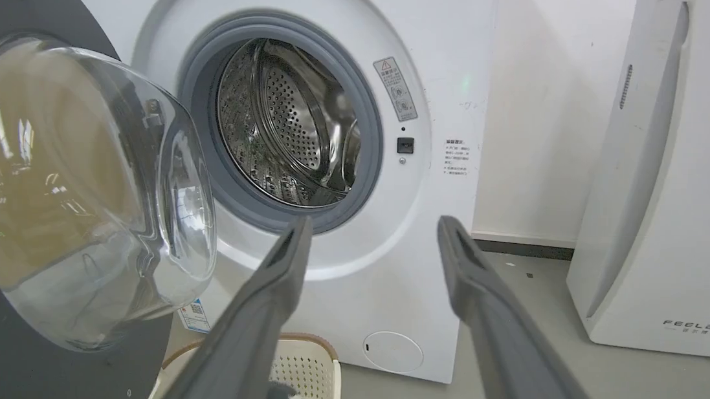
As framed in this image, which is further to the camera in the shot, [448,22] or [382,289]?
[382,289]

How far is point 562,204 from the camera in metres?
0.860

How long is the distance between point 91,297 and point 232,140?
0.418 meters

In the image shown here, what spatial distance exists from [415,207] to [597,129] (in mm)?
634

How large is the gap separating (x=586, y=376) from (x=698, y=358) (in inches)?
10.13

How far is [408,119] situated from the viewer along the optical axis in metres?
0.416

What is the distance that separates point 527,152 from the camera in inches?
32.91

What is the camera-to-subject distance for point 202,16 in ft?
1.441

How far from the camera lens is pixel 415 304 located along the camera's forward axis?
20.35 inches

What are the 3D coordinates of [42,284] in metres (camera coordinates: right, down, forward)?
(-0.229, 0.062, 0.231)

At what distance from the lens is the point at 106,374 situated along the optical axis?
0.286 metres

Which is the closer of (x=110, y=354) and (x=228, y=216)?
(x=110, y=354)

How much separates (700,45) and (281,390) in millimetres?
790

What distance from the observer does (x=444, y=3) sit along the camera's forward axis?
0.338m

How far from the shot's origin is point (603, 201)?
633 mm

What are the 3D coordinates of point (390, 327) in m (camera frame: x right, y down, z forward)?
(0.063, 0.227, 0.555)

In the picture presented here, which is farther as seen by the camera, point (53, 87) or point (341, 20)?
point (341, 20)

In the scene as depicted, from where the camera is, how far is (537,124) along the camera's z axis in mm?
803

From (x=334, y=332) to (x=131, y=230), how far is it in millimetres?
420

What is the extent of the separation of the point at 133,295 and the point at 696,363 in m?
0.983

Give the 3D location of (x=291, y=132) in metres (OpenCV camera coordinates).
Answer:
(-0.172, -0.184, 0.883)

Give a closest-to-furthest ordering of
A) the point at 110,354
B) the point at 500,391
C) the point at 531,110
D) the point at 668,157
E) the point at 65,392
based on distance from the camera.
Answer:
1. the point at 500,391
2. the point at 65,392
3. the point at 110,354
4. the point at 668,157
5. the point at 531,110

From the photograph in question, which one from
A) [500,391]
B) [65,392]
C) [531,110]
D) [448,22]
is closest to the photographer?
[500,391]
